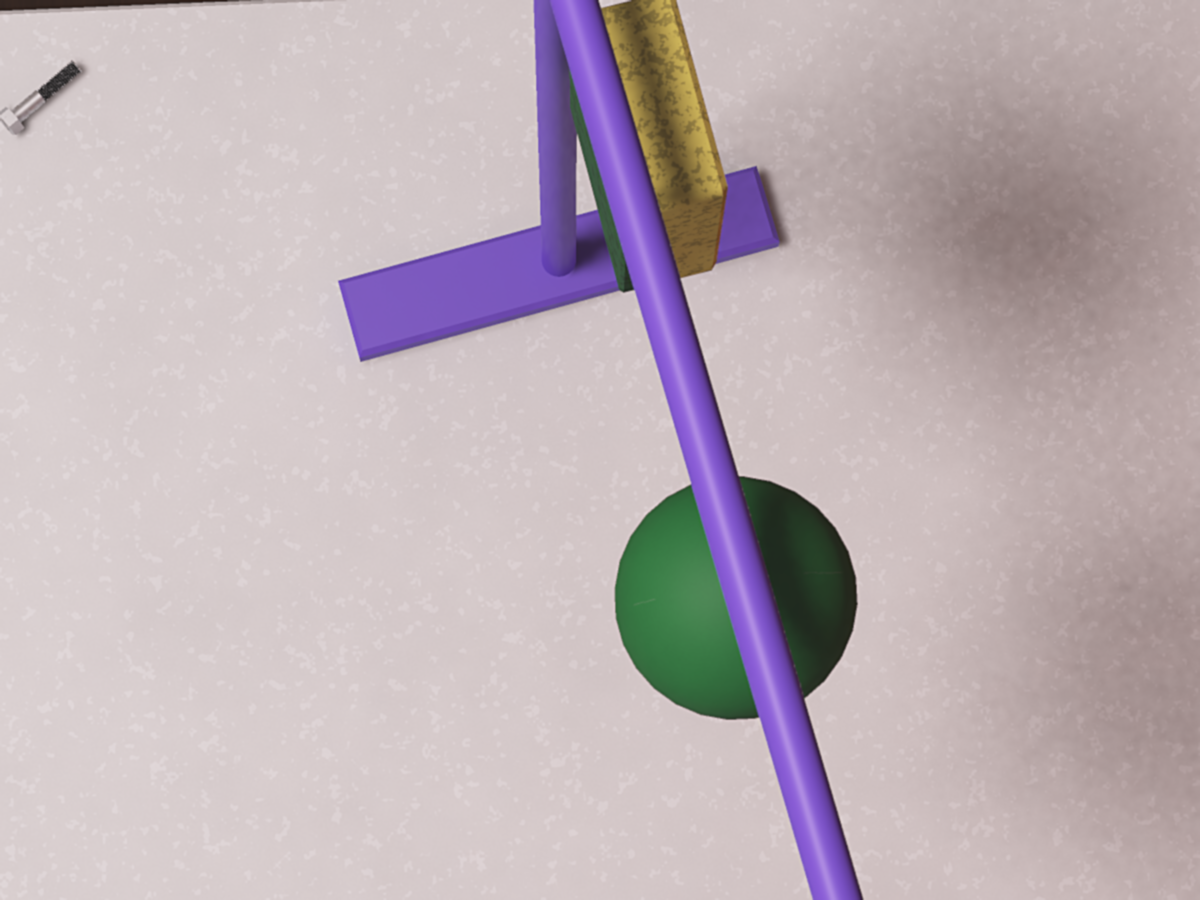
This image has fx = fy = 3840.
Query: How far off is the bolt at (37, 99) from whoever took this picture? (Unit: meters)
Result: approximately 1.4 m
Query: Distance from camera: which is greater, the spot at (985, 682) or the ball at (693, 608)?
Result: the spot at (985, 682)
Query: How far away does the spot at (361, 349) sit from the point where this was shot? (Unit: meters)
Result: approximately 1.4 m
Query: Quick one: depth of the spot at (218, 740)? (Unit: meters)
Result: approximately 1.4 m
Query: What's the extra depth of the spot at (439, 560) beyond the spot at (718, 703)? (Unit: meters)
Result: approximately 0.4 m
Query: The spot at (117, 43) is how far from the camera? (Unit: meters)
Result: approximately 1.4 m
